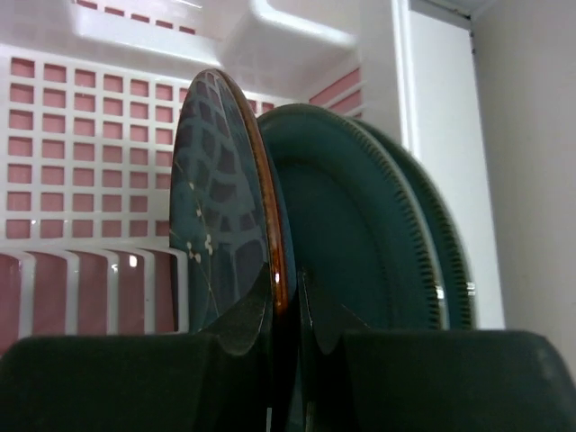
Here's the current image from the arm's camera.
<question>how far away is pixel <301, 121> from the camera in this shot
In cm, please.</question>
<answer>18.7 centimeters.</answer>
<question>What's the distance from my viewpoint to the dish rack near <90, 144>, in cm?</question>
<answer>27.6 centimeters.</answer>
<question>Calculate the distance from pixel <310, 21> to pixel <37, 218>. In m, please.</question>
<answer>0.254 meters.</answer>
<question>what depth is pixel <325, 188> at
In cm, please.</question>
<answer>17.9 centimeters.</answer>
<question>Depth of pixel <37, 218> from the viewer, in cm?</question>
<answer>25.5 centimeters.</answer>
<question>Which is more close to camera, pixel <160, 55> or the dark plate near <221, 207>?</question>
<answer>The dark plate near <221, 207>.</answer>
